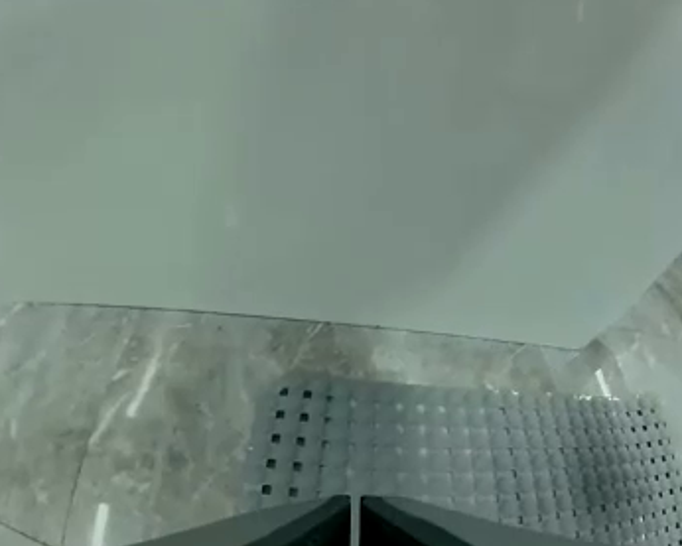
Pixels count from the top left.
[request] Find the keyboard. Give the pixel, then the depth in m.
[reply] no keyboard in this image
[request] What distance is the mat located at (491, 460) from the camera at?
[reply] 0.272 m
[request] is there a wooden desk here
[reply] no
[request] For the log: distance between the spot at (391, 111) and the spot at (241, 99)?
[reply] 0.112 m
